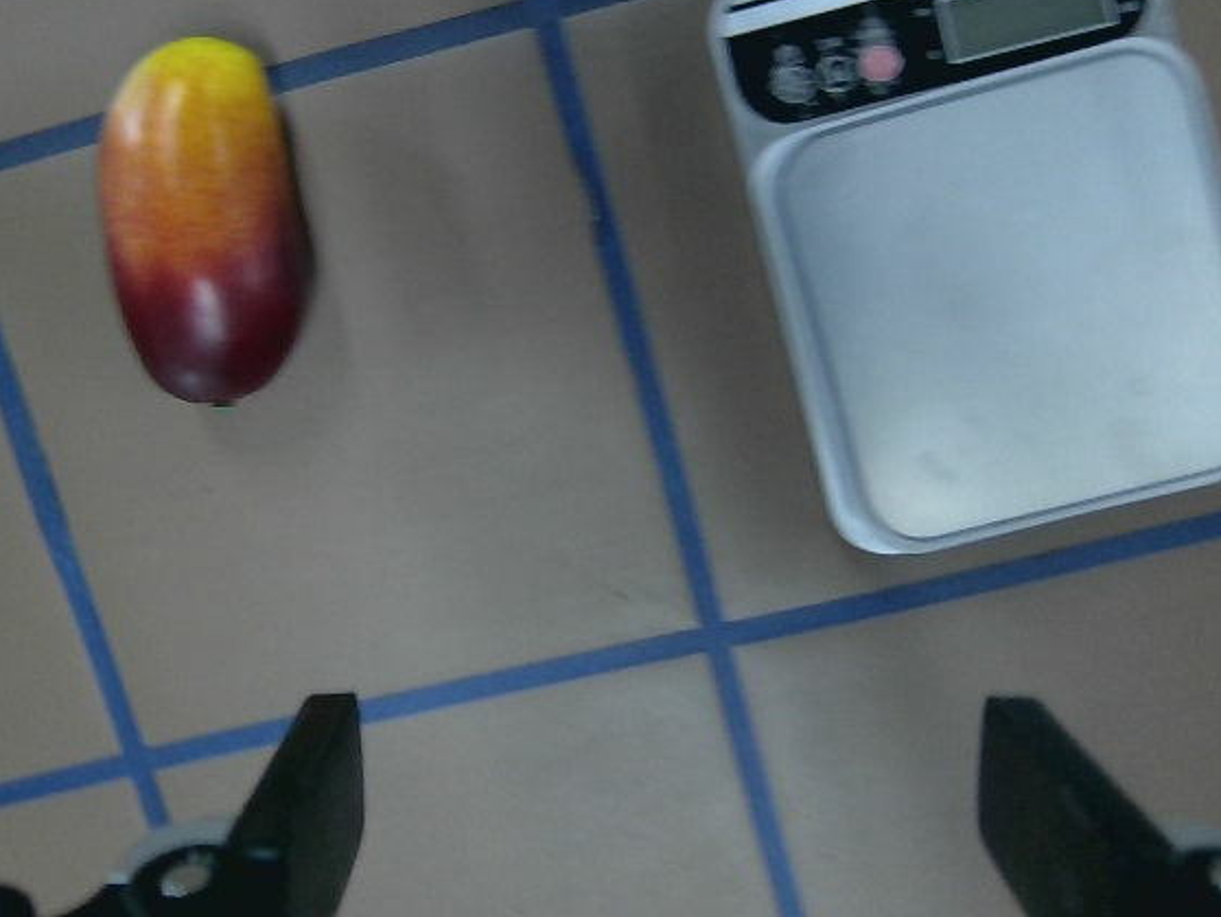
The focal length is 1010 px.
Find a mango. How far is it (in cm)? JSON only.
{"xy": [200, 200], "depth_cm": 31.9}
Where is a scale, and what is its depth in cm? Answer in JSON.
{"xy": [968, 112], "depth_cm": 33.2}
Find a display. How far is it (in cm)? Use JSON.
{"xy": [1062, 3], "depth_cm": 33.3}
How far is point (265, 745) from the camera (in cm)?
38.8
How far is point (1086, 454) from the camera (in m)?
0.341
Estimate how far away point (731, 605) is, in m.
0.379
